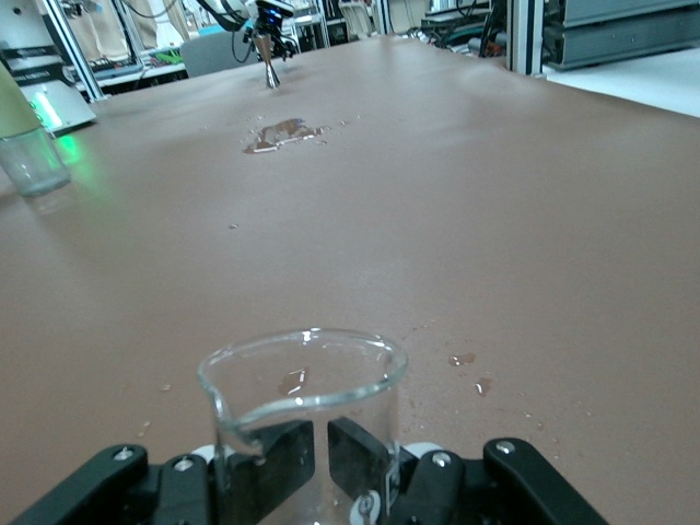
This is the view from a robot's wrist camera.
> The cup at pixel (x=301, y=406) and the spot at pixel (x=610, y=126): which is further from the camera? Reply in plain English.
Comparing how far the cup at pixel (x=301, y=406) and the spot at pixel (x=610, y=126) are from the camera, the farther is the spot at pixel (x=610, y=126).
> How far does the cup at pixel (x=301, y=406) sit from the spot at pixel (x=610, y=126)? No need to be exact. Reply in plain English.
The distance from the spot at pixel (x=610, y=126) to the cup at pixel (x=301, y=406) is 48 cm.
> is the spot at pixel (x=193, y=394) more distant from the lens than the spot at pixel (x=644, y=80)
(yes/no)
No
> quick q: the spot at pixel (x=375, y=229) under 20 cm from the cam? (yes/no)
No
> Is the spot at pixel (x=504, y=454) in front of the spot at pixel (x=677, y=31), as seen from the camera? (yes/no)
Yes
